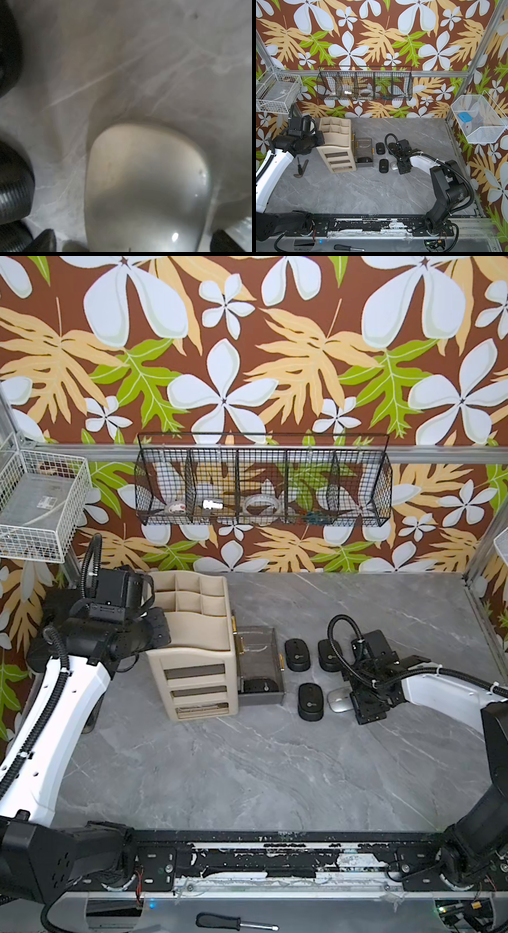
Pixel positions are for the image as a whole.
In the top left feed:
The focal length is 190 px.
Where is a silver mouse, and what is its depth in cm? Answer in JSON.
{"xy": [143, 197], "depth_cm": 8.4}
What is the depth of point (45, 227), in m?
0.165
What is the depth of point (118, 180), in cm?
8.7
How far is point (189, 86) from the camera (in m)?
0.074
